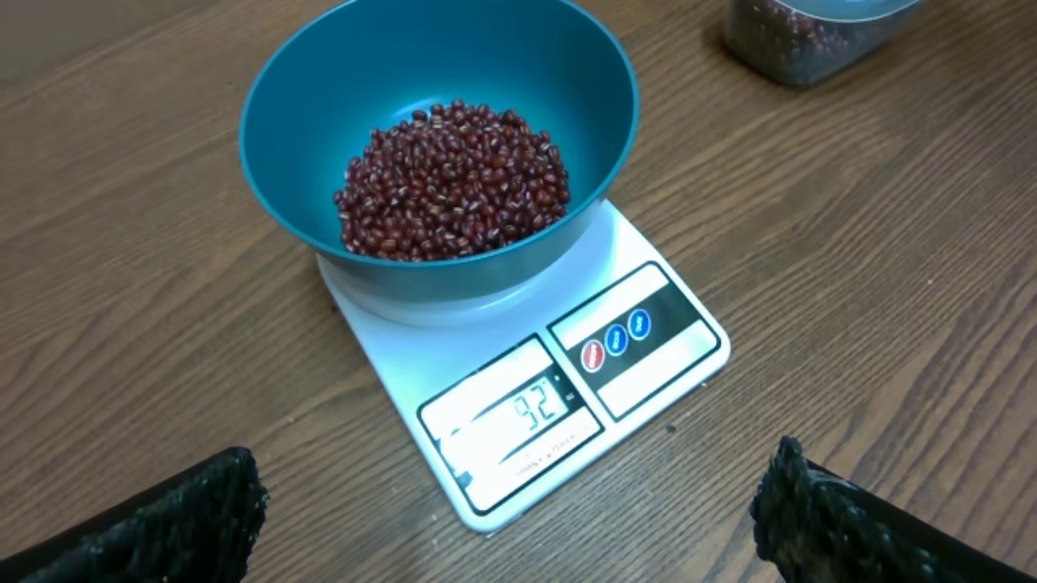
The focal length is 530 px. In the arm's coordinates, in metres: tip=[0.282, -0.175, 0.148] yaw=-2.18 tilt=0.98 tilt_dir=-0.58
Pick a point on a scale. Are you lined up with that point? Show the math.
Scale: at (530, 371)
Going straight down, the gripper lands at: (532, 549)
Offset right in the image ≈ 0.000 m
Offset up in the image ≈ 0.075 m
Image right, in the arm's axes = (cos(yaw), sin(yaw)) = (cos(-2.18), sin(-2.18)) = (-0.572, -0.820)
Image up, in the arm's axes = (-sin(yaw), cos(yaw)) = (0.820, -0.572)
Move = offset right × image right + offset up × image up = 0.000 × (-0.572, -0.820) + 0.075 × (0.820, -0.572) = (0.061, -0.043) m
Goal = tip + move = (0.282, -0.175) + (0.061, -0.043) = (0.343, -0.218) m
Distance to move = √(0.061² + (-0.043)²) = 0.075 m
Lined up (within 0.02 m)? 0.075 ≥ 0.02, so no
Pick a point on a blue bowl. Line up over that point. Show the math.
Blue bowl: at (386, 57)
Going straight down, the gripper lands at: (532, 549)
Offset right in the image ≈ -0.074 m
Offset up in the image ≈ 0.227 m
Image right, in the arm's axes = (cos(yaw), sin(yaw)) = (cos(-2.18), sin(-2.18)) = (-0.572, -0.820)
Image up, in the arm's axes = (-sin(yaw), cos(yaw)) = (0.820, -0.572)
Move = offset right × image right + offset up × image up = -0.074 × (-0.572, -0.820) + 0.227 × (0.820, -0.572) = (0.228, -0.069) m
Goal = tip + move = (0.282, -0.175) + (0.228, -0.069) = (0.510, -0.244) m
Distance to move = √(0.228² + (-0.069)²) = 0.238 m
Lined up already (within 0.02 m)? 0.238 ≥ 0.02, so no
